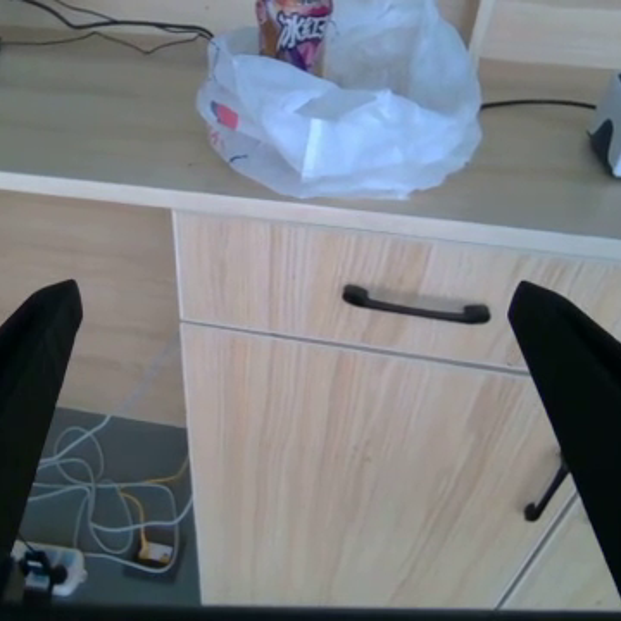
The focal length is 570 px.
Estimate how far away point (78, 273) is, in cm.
106.6
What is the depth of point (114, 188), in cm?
44.6
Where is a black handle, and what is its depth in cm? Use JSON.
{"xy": [475, 316], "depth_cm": 45.0}
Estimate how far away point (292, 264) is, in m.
0.465
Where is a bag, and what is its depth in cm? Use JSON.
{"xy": [364, 131], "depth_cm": 36.5}
